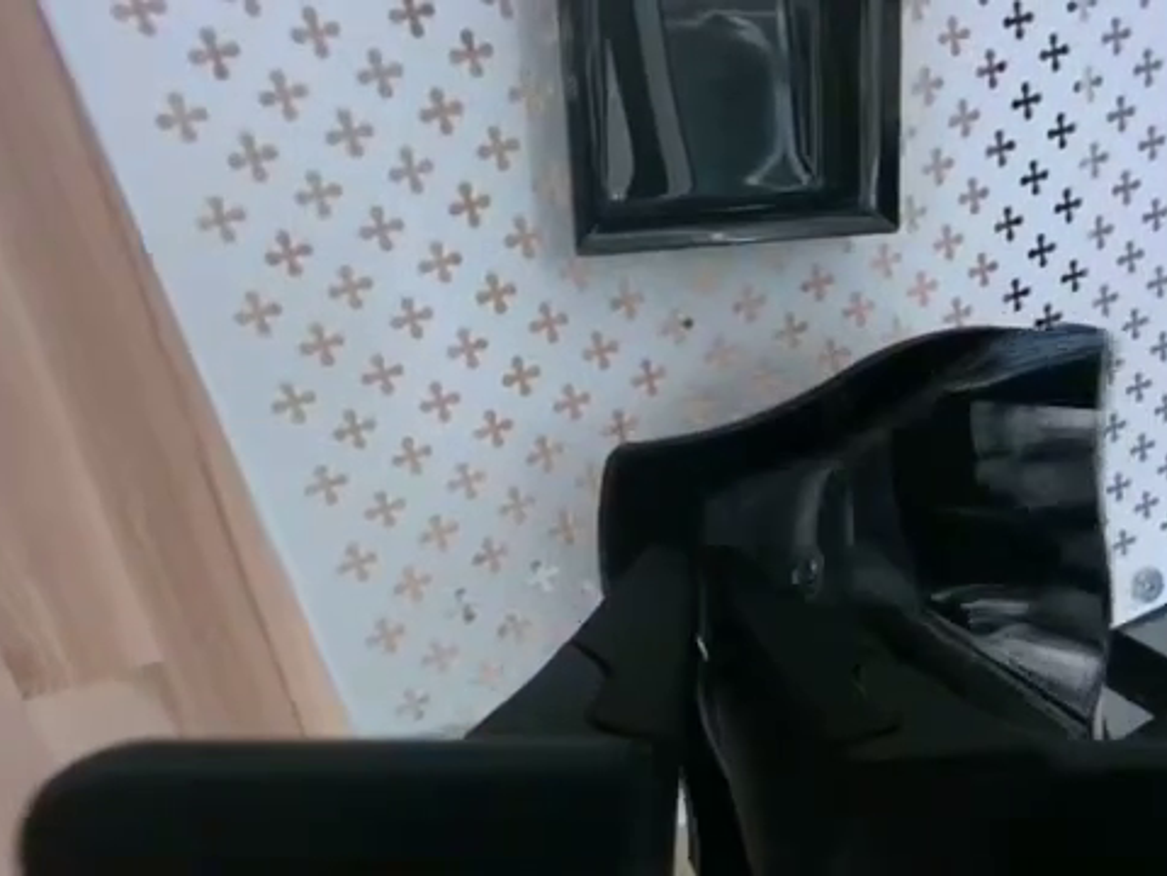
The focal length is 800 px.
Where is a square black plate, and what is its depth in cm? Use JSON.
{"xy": [730, 93], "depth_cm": 14.4}
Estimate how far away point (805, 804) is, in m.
0.067
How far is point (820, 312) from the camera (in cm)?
16.5
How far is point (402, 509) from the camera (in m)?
0.149
